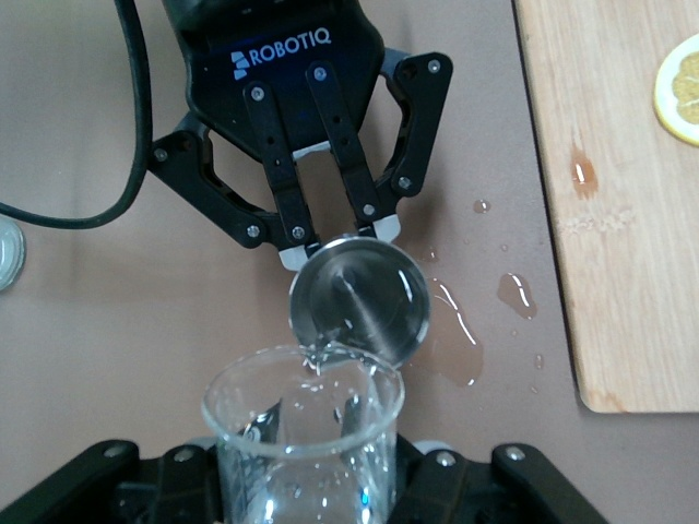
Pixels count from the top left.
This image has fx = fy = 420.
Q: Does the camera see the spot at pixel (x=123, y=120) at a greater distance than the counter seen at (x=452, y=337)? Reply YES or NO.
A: YES.
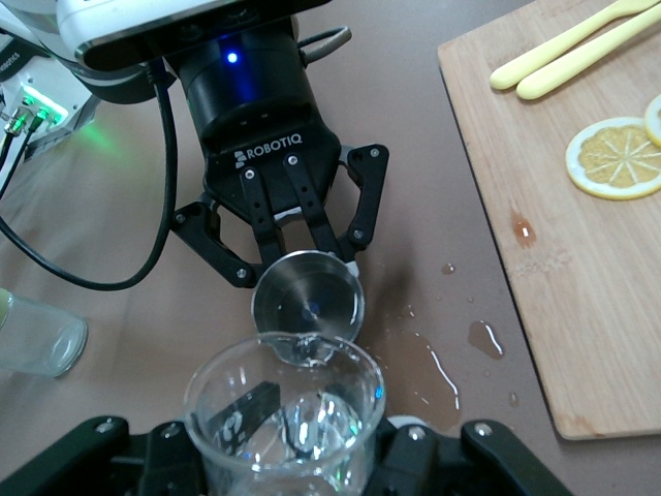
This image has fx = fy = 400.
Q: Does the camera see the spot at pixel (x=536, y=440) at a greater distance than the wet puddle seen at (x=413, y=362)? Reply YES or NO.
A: NO.
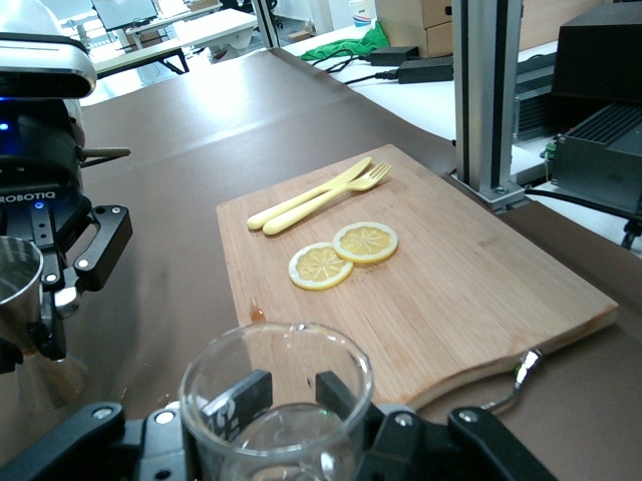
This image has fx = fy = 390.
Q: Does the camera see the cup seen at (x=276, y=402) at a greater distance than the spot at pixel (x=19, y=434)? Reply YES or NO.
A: NO.
